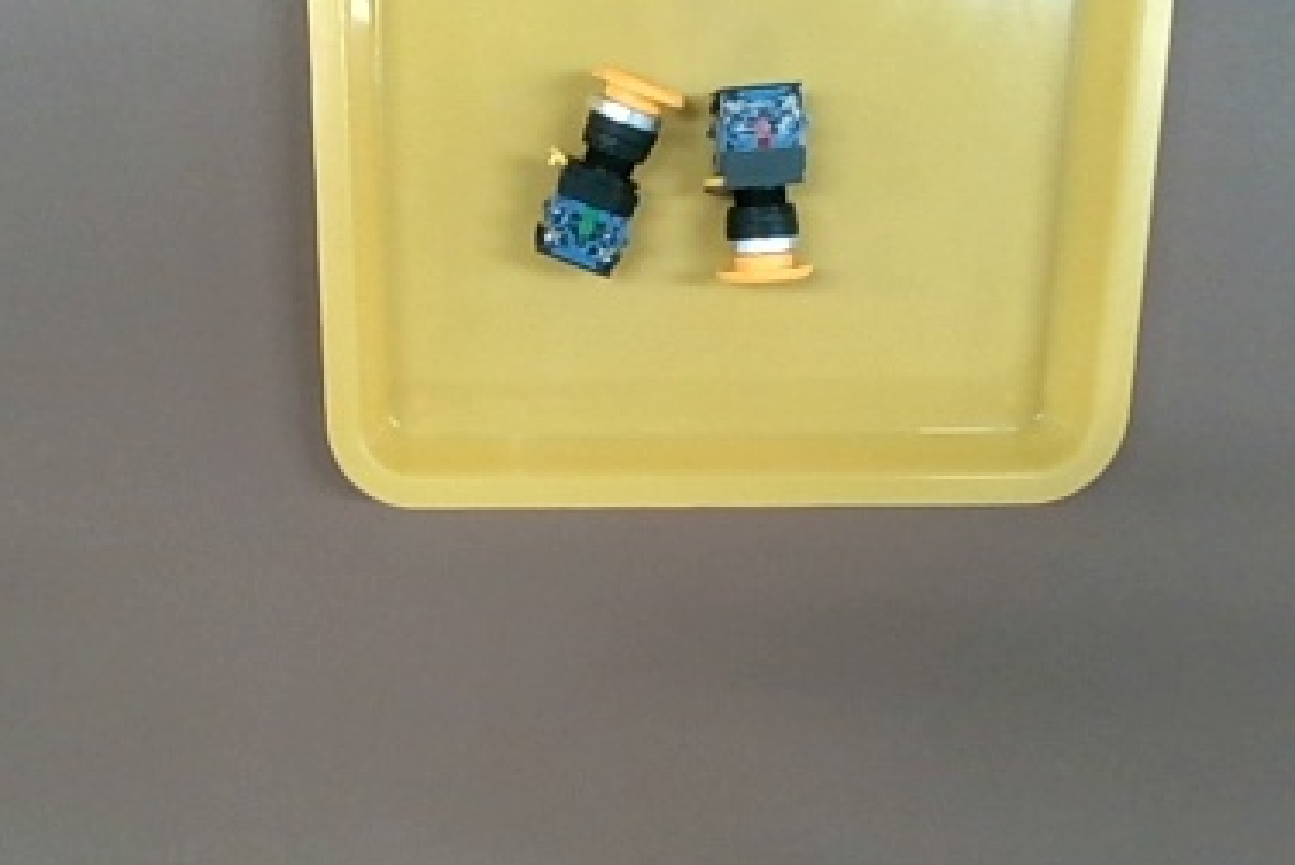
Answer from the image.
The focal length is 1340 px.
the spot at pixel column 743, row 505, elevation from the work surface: 2 centimetres.
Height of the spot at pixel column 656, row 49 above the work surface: 0 centimetres.
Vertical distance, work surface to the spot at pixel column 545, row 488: 2 centimetres.
